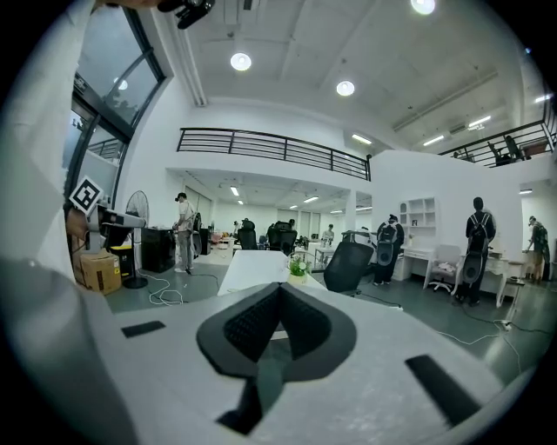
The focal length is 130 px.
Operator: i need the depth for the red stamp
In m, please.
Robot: not visible
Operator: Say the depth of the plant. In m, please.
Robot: 0.68
